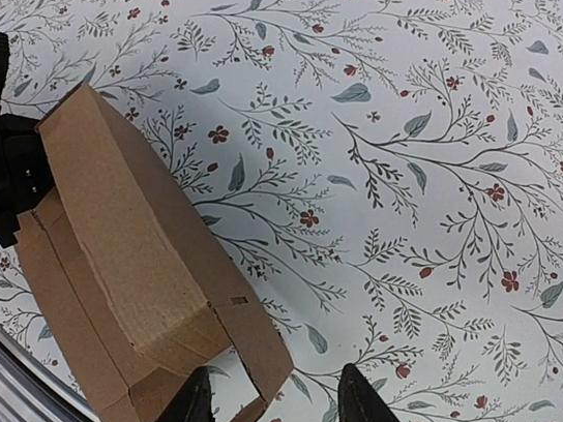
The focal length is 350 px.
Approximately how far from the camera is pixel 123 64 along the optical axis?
32.0cm

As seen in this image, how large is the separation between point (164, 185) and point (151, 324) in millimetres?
106

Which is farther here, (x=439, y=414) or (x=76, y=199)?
(x=439, y=414)

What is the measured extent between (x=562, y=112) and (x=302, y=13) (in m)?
0.282

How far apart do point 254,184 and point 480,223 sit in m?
0.191

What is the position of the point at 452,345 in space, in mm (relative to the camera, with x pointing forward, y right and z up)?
(247, 137, -108)

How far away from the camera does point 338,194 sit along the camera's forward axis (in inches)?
10.87

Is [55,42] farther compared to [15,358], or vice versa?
[55,42]

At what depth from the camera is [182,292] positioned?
0.161 meters

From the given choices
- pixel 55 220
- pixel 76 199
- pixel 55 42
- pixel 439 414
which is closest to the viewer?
pixel 76 199

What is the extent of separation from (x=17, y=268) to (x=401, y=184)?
0.380m

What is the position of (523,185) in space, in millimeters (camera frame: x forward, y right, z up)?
(261, 214, 21)

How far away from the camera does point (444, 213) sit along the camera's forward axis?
0.265 metres

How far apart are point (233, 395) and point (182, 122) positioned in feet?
0.778

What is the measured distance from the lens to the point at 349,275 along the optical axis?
10.42 inches

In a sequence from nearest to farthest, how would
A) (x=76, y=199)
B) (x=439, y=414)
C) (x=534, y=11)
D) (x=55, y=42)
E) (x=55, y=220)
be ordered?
(x=76, y=199) < (x=439, y=414) < (x=55, y=220) < (x=534, y=11) < (x=55, y=42)

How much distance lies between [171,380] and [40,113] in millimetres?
314

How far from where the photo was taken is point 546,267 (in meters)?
0.247

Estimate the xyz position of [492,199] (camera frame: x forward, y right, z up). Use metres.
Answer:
(0.263, 0.178, 0.009)

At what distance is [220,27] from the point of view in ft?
1.034

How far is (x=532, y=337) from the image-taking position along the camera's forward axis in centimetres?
23.9

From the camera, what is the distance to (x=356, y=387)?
0.081m
